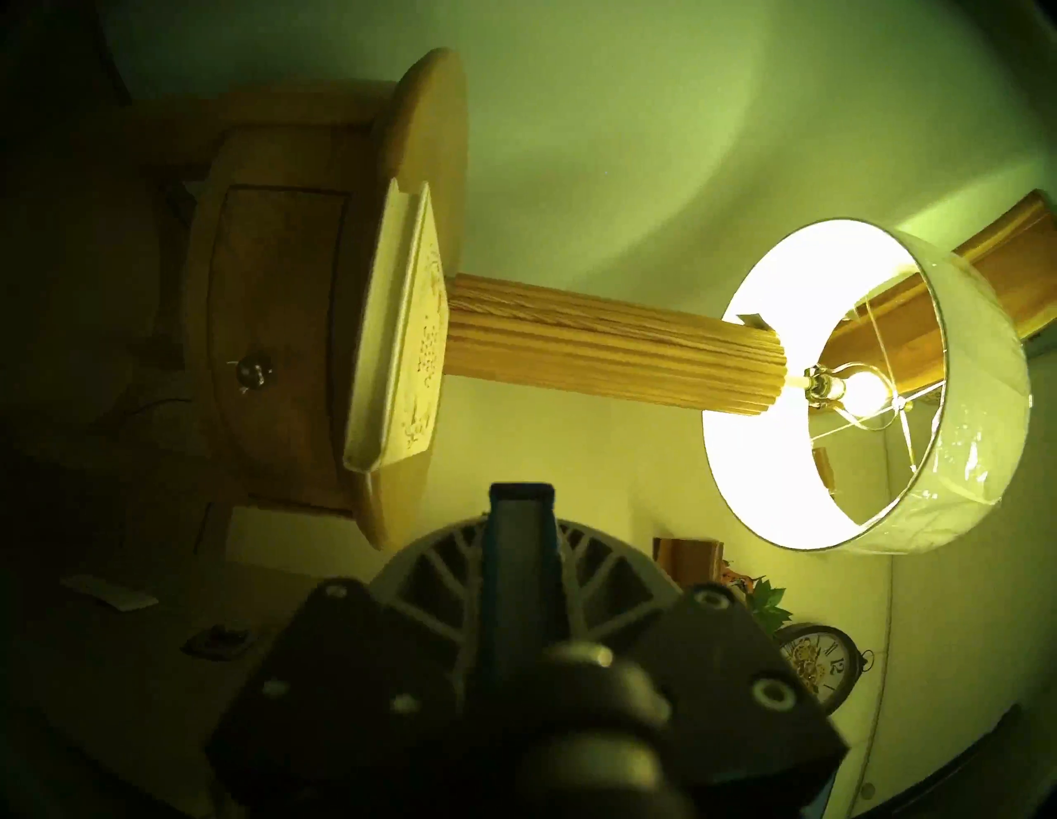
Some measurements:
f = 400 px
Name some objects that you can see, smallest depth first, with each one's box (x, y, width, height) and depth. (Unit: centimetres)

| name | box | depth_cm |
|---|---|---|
| white book | [344, 180, 104, 292] | 17.3 |
| green plant | [745, 578, 47, 59] | 113.6 |
| brown wooden box | [653, 538, 70, 50] | 116.8 |
| round wall clock | [774, 623, 94, 92] | 123.3 |

